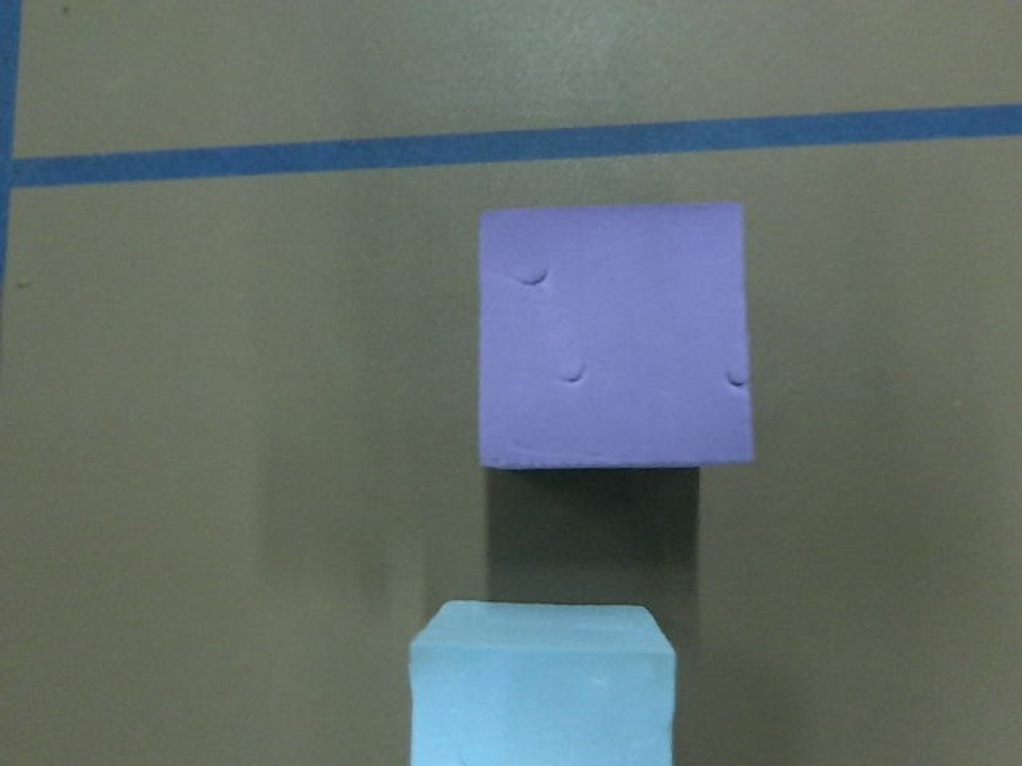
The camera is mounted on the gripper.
The camera sees the purple block at pixel [615, 342] at a depth of 16.7 cm.
The distance between the lens and the blue block at pixel [519, 685] is 16.0 cm.
Measured across, the purple block at pixel [615, 342] comes to 6.0 cm.
